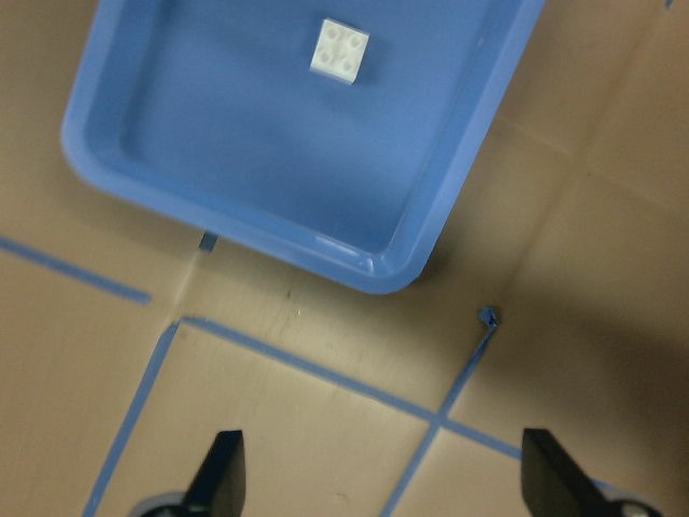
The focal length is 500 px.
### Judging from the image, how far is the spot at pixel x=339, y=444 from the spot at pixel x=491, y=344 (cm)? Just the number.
15.8

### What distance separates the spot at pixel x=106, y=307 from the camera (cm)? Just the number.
39.1

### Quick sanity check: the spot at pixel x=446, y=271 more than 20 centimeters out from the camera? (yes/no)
yes

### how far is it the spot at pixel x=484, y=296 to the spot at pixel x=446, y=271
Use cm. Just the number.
4.1

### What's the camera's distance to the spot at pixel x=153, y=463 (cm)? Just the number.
42.5

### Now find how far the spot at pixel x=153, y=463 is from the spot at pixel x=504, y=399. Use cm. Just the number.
30.8

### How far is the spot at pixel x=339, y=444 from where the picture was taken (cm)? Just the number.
43.6

